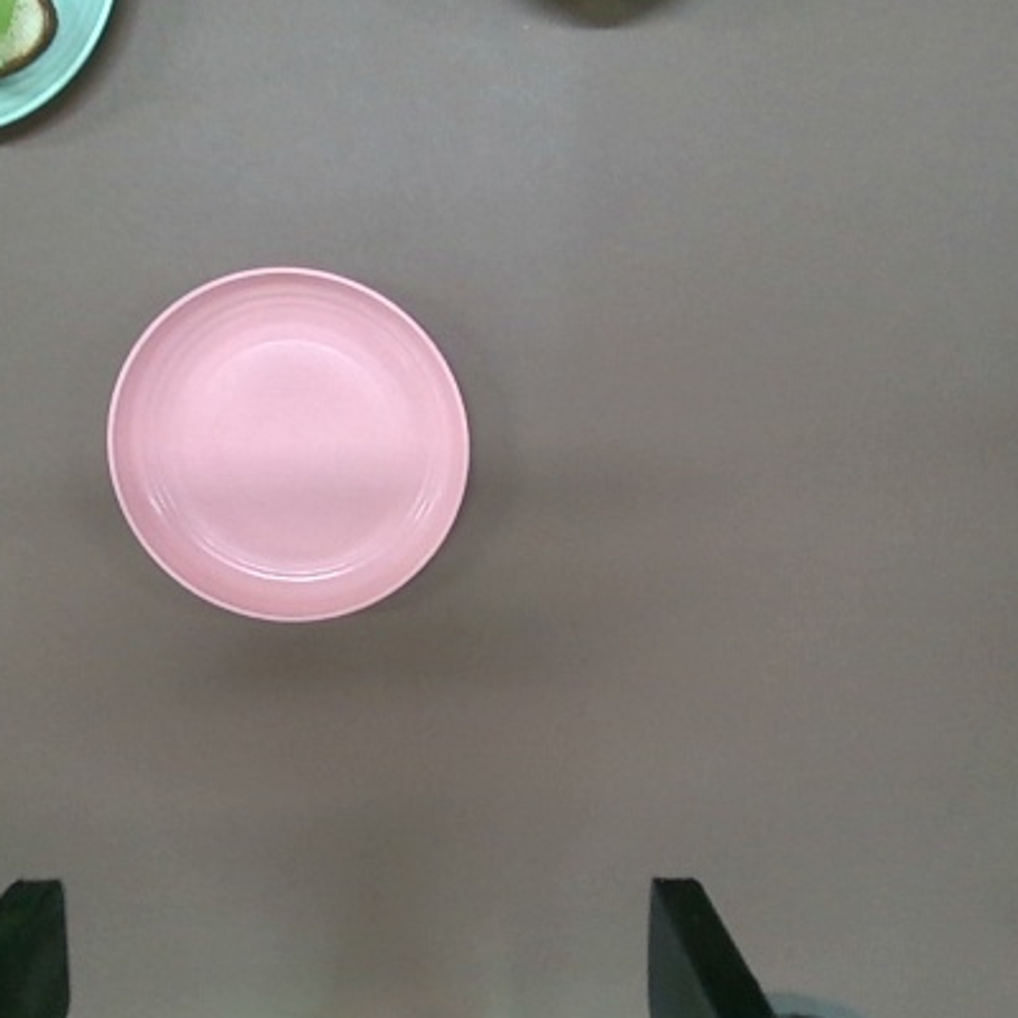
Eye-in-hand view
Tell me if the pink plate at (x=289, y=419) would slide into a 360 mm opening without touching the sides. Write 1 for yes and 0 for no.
1

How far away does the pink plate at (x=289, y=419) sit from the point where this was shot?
563 mm

